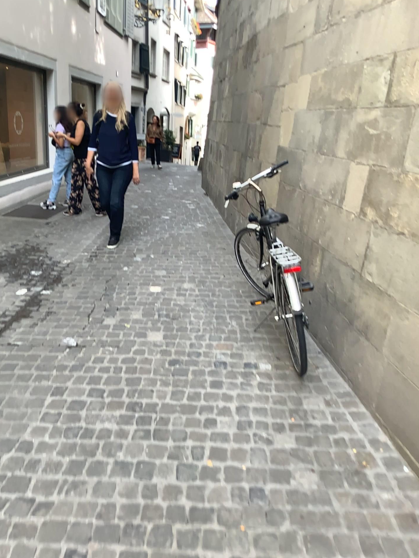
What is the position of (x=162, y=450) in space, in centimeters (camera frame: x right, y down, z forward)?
(-22, 79, 215)

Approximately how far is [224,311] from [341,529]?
80.8 inches

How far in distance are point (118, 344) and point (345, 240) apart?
1.61 m

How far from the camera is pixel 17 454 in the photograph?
208 cm

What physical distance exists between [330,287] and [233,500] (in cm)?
161

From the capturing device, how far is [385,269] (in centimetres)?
240

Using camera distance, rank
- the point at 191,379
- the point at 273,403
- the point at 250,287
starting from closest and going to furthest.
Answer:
the point at 273,403 < the point at 191,379 < the point at 250,287

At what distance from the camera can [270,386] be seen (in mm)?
2683

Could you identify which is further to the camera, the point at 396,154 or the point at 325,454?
the point at 396,154

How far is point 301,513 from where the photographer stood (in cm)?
183

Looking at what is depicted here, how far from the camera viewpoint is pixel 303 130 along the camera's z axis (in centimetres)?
363

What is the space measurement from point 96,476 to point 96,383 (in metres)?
0.72

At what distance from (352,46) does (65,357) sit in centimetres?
263

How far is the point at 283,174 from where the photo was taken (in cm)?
404

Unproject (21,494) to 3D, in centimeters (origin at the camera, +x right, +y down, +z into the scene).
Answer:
(-75, 86, 186)

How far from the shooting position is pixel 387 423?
2.28 m

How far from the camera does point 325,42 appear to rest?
10.8 ft

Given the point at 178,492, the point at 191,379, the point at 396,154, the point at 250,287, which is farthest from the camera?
the point at 250,287

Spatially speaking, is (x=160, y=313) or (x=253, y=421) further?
(x=160, y=313)

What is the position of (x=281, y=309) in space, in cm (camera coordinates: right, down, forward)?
(48, 20, 312)

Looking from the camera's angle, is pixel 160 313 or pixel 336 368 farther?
pixel 160 313

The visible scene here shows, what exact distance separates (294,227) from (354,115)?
1102 millimetres

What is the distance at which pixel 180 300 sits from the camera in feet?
12.6
